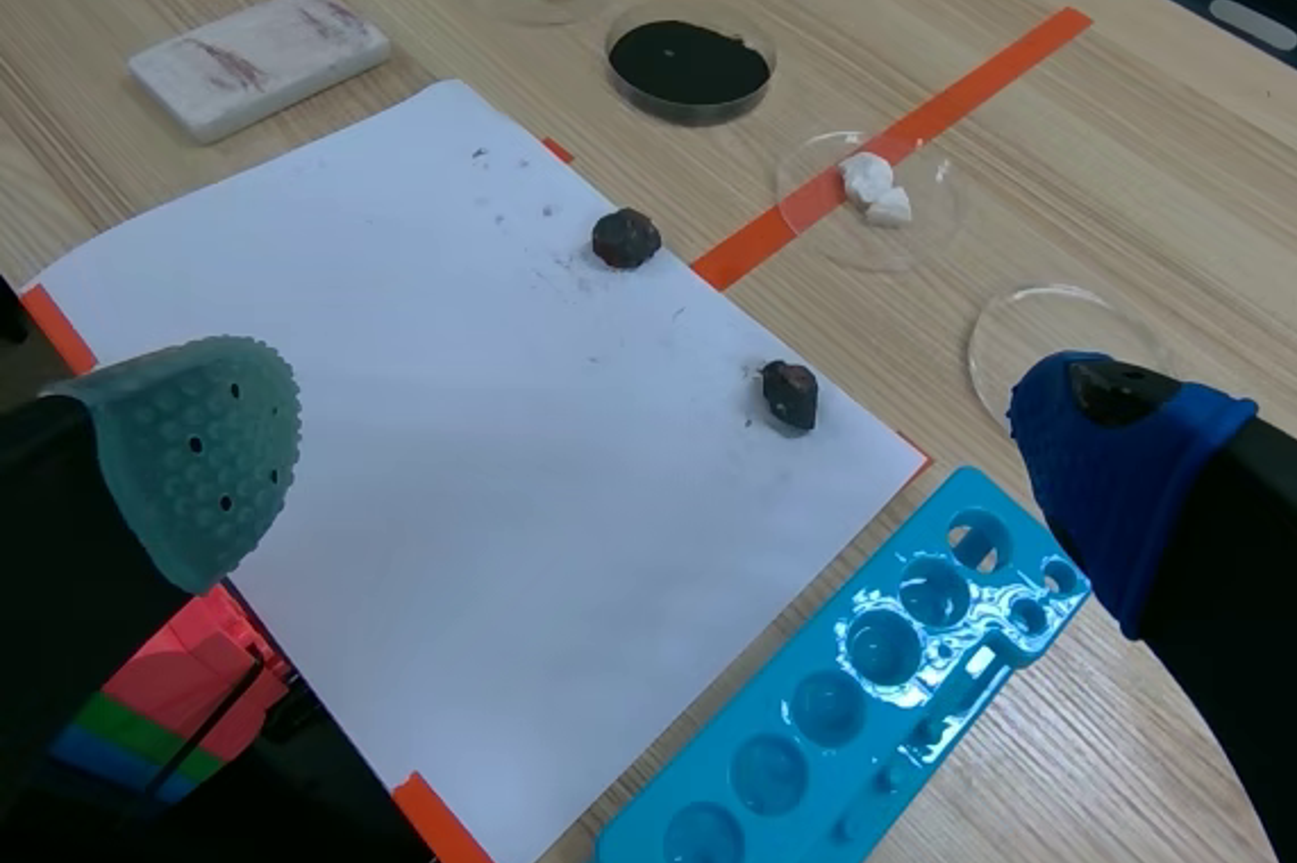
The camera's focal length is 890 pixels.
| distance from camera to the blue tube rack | 0.224m |
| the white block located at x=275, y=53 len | 0.100m |
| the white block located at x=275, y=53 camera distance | 0.419m |
